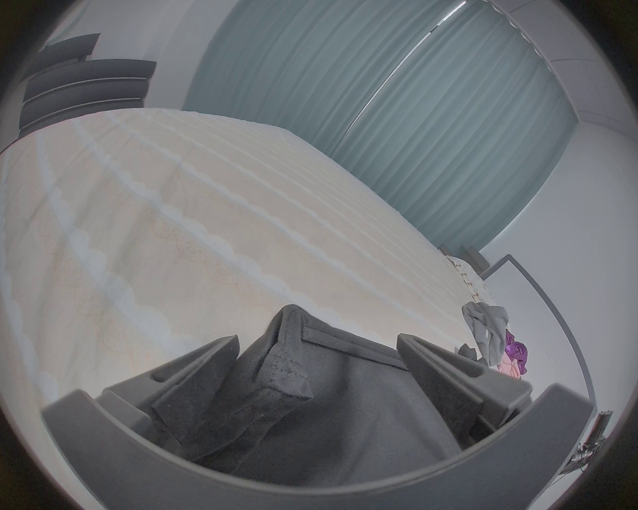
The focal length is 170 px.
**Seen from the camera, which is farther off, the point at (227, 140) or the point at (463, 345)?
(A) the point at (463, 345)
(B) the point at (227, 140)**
B

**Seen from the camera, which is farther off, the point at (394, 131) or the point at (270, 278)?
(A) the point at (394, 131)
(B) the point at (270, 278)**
A

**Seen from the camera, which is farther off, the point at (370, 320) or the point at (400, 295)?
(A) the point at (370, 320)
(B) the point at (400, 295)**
B

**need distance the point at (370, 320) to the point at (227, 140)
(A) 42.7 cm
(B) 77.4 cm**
A

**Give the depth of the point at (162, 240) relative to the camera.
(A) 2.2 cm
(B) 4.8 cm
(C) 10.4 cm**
C

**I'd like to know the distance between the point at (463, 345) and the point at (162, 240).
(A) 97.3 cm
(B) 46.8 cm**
B

